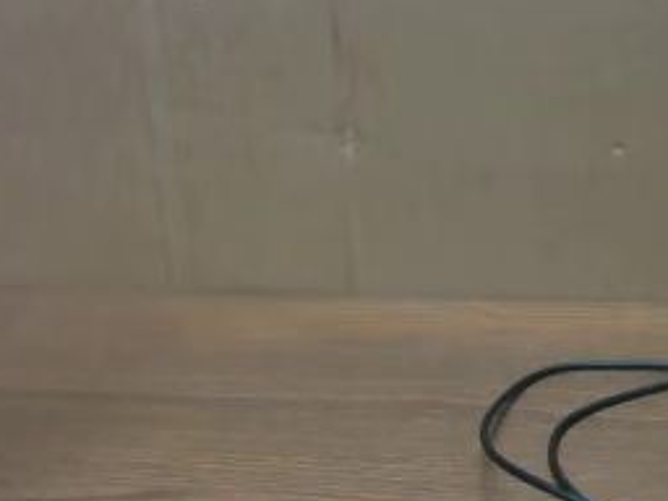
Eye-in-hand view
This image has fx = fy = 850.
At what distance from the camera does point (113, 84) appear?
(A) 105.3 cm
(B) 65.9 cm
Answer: B
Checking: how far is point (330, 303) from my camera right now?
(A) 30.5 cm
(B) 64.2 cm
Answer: B
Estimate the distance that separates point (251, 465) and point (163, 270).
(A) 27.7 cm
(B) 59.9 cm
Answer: A
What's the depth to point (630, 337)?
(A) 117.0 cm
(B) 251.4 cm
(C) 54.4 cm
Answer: C
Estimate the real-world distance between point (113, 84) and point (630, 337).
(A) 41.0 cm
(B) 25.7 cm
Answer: A
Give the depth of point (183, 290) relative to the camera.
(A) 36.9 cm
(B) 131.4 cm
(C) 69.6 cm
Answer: C
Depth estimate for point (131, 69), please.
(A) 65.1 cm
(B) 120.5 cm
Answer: A
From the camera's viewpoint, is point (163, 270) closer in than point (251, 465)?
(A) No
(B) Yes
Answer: A
